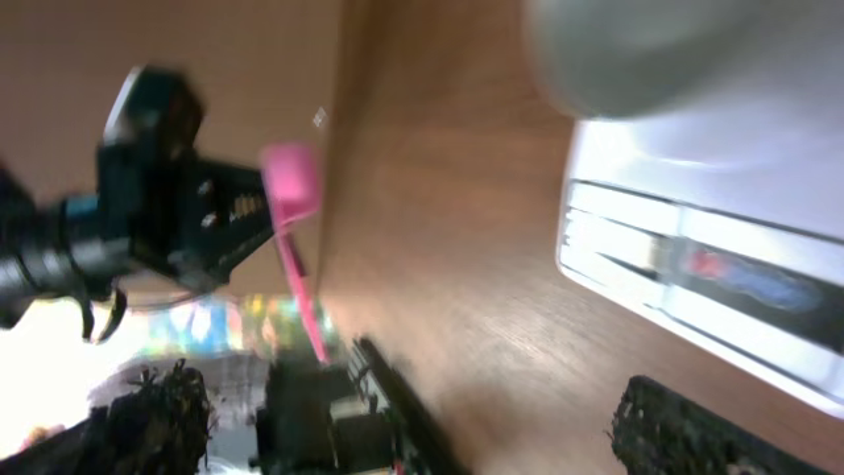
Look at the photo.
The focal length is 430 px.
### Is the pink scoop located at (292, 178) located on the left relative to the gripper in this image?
yes

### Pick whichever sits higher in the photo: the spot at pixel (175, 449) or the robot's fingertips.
the robot's fingertips

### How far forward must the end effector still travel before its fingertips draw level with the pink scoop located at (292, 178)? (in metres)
0.17

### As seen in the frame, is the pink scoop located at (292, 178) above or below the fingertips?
above

